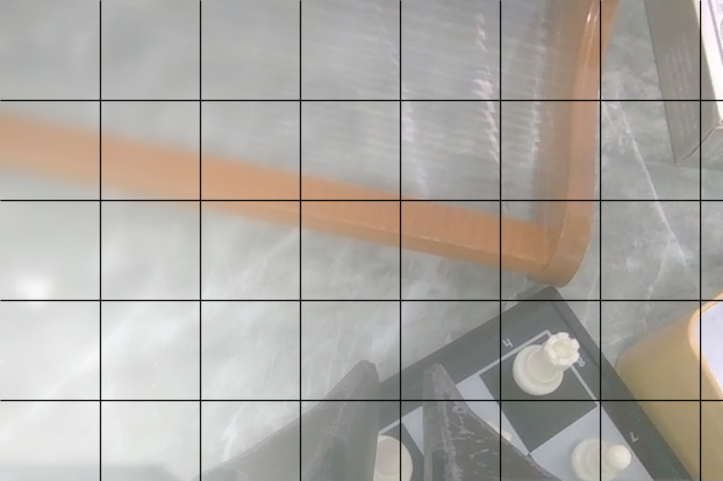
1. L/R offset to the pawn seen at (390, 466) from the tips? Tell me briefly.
0.4 centimetres left, approximately.
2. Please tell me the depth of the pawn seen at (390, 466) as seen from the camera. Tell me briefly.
It's 18.2 centimetres away.
